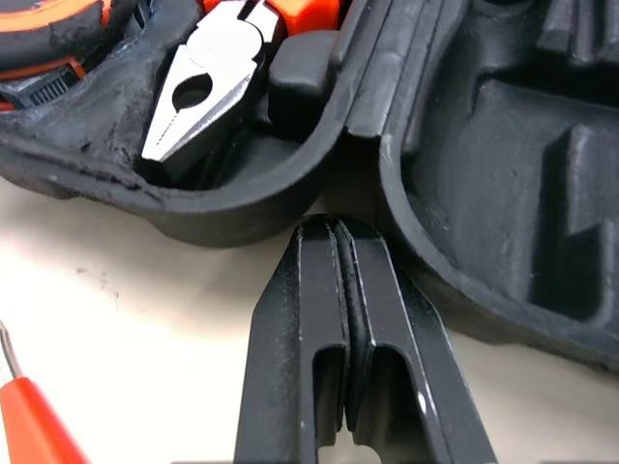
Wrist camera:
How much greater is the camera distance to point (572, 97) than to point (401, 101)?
2.4 cm

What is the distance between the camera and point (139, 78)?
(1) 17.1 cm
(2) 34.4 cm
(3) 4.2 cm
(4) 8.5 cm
(4) 8.5 cm

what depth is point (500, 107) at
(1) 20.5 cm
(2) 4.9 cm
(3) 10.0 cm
(3) 10.0 cm

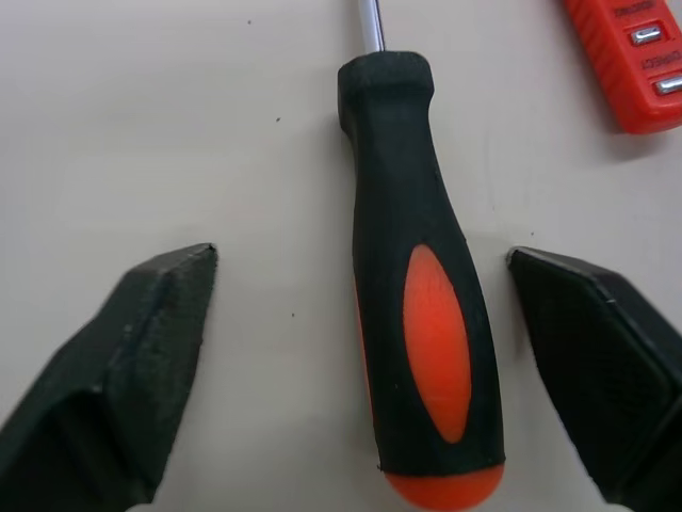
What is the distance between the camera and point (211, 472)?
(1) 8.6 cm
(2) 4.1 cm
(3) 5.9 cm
(1) 8.6 cm

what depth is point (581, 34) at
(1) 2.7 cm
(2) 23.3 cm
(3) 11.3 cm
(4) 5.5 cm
(3) 11.3 cm

